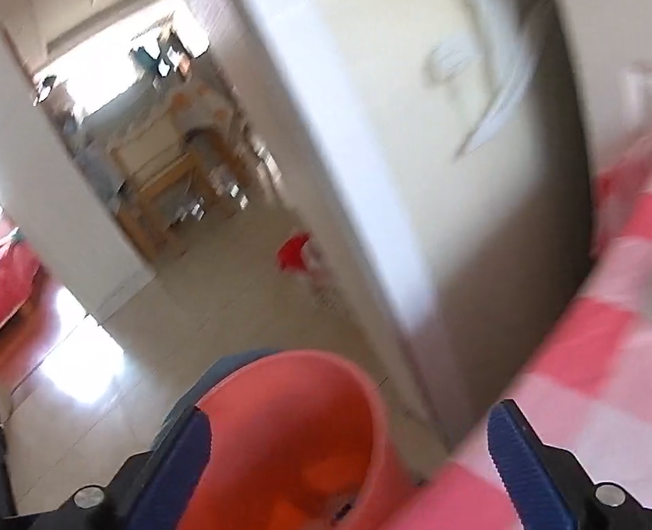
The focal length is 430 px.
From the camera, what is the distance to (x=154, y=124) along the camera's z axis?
74.55 inches

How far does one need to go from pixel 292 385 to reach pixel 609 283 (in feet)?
0.969

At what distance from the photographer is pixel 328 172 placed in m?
0.324

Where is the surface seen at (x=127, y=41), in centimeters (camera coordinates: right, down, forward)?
(-227.3, -258.1, 398.6)

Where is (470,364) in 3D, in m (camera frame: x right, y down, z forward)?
(0.201, 0.137, 0.554)

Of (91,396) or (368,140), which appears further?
(91,396)

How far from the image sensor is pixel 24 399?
183.2cm

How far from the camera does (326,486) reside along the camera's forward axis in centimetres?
47.2

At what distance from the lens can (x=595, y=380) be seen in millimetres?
161

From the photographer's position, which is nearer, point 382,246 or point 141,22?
point 382,246

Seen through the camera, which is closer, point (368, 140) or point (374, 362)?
point (368, 140)

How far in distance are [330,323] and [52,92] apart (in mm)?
4084

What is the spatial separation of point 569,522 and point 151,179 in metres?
2.212

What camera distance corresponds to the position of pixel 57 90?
343.5 centimetres

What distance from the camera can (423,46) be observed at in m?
0.382

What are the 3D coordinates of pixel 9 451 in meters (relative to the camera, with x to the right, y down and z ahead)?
(-1.582, 0.868, 1.506)

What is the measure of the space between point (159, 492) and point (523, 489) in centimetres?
8.0

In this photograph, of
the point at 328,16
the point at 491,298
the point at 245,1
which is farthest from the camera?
the point at 491,298

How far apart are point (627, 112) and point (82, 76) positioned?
4865 millimetres

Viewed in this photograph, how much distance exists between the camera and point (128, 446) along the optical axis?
1193mm

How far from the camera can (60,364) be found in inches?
75.90

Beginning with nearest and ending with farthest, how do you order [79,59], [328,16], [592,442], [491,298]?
[592,442], [328,16], [491,298], [79,59]

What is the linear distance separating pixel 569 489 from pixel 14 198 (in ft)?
7.430
